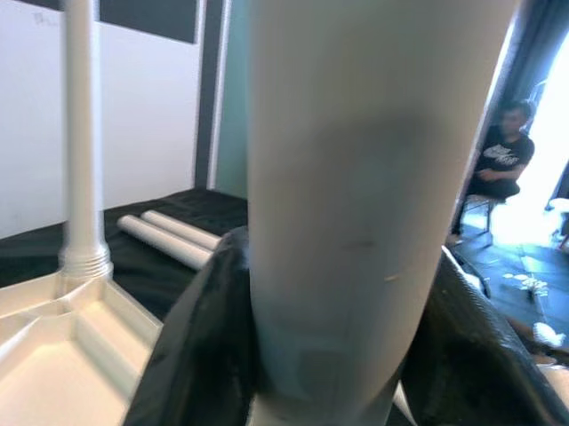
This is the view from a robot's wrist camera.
Operator: How far back from the lens is the surface at <356, 364>?
Robot: 2.4 inches
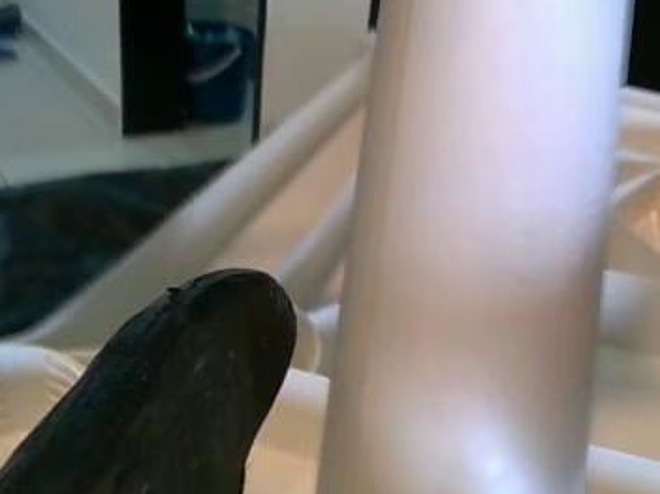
Operator: How far back from the lens is the surface at <519, 124>?
Robot: 3.8 inches
